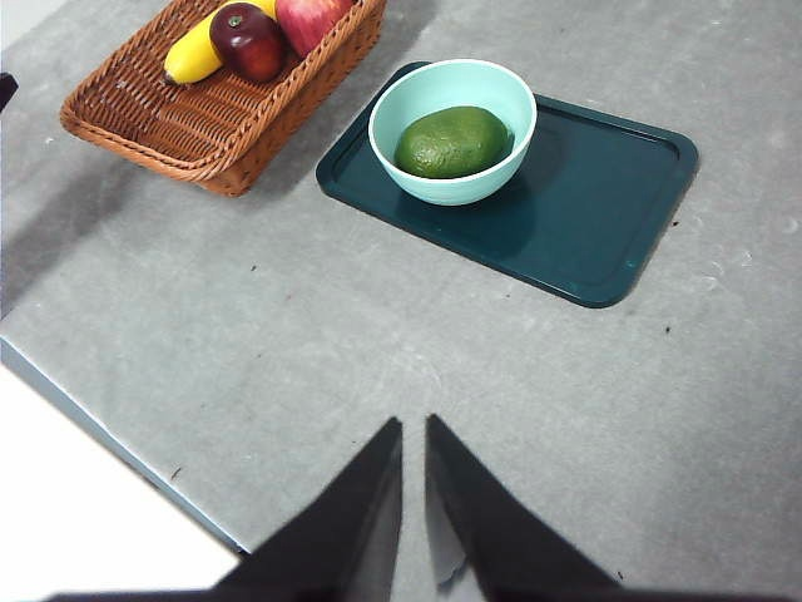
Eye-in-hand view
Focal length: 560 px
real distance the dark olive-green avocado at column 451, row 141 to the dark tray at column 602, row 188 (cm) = 11.9
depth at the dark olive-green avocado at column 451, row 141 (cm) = 39.9
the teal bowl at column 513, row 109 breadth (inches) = 4.6
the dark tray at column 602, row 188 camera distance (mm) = 421
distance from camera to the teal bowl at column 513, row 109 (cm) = 41.5
